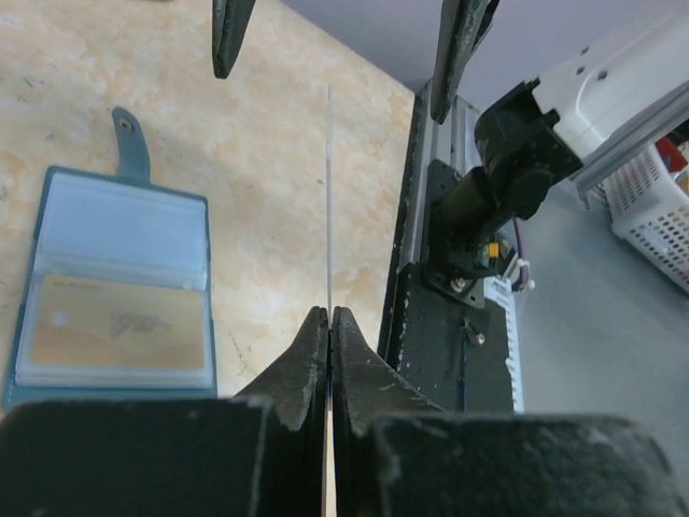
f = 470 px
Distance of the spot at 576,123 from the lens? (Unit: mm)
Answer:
366
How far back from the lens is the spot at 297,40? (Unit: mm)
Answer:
560
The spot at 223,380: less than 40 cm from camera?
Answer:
Yep
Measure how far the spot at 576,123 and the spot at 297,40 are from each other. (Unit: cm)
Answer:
34.6
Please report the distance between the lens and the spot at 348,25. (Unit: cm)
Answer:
67.2
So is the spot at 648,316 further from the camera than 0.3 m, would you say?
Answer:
Yep
